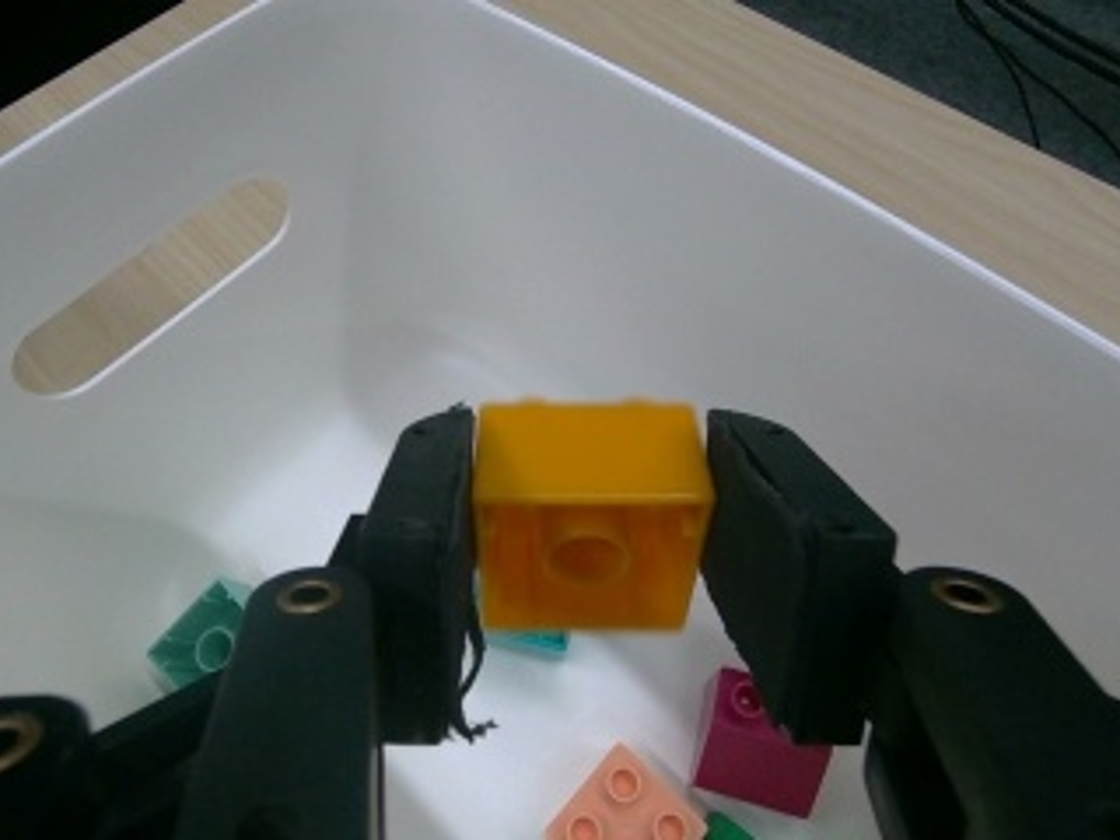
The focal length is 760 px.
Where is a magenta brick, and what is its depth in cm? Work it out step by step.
Location: (754, 743)
Endpoints: (701, 724), (828, 762)
Size in pixels = sqrt((828 - 701)^2 + (762 - 724)^2) = 133 px
True size ≈ 3.4 cm
Distance from the camera = focal length * true size / size in pixels = 760 * 3.4 / 133 = 19.4 cm
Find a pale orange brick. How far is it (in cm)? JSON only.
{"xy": [624, 799], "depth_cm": 20.5}
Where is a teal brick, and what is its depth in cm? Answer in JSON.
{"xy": [201, 638], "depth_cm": 22.8}
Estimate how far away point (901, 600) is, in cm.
6.9
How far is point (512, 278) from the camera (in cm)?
24.0
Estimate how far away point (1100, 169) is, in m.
1.149
